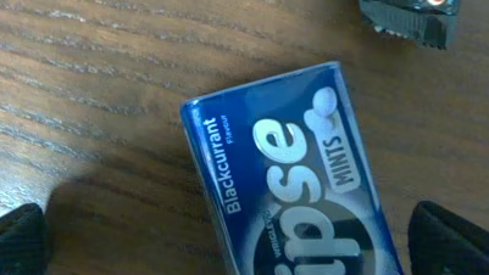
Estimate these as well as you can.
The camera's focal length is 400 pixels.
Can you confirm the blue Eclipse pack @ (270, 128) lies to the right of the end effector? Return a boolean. true
